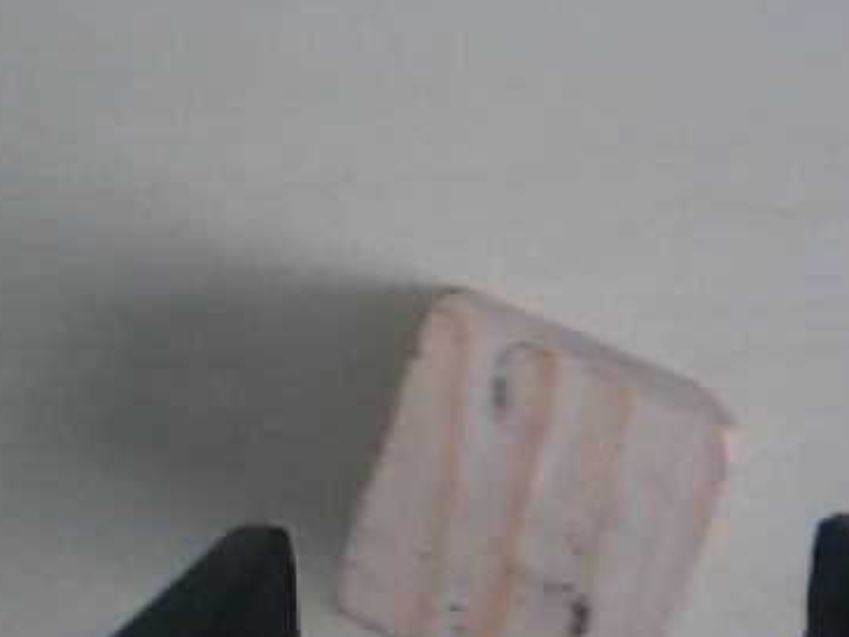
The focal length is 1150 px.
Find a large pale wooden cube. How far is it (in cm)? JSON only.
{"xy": [535, 512], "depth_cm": 16.9}
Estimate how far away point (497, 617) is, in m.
0.170
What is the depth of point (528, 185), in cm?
21.7
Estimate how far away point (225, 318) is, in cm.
22.2
